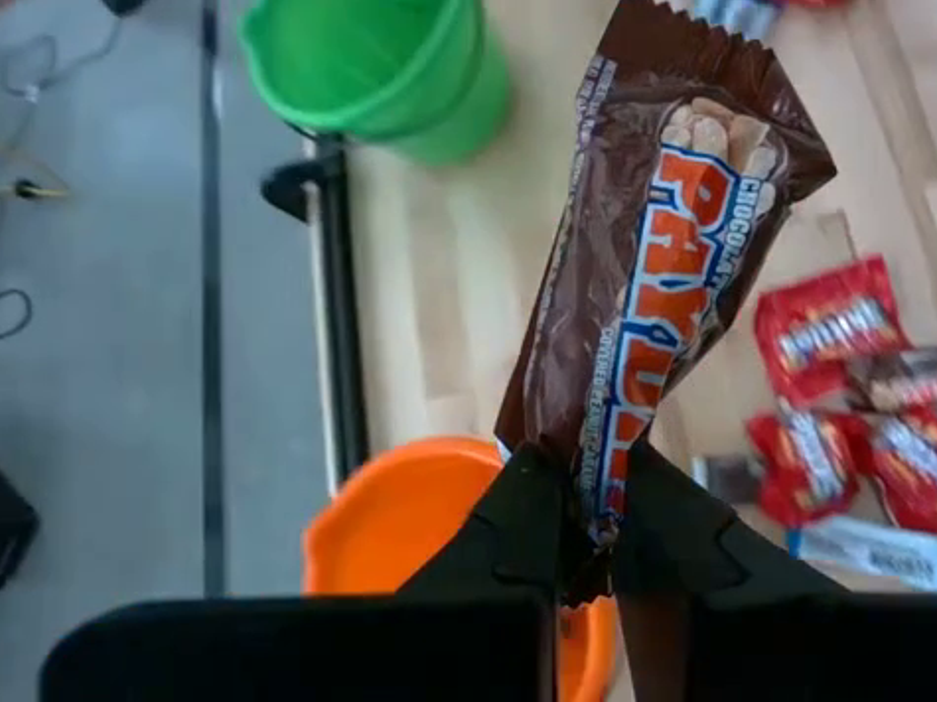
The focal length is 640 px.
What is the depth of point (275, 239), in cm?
172.3
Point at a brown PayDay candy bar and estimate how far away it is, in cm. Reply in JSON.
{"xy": [703, 152], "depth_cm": 8.3}
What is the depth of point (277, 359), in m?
1.657
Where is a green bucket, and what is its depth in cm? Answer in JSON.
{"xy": [377, 68], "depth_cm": 51.1}
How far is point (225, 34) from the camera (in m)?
1.946
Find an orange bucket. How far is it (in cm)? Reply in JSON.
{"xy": [391, 521], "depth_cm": 36.9}
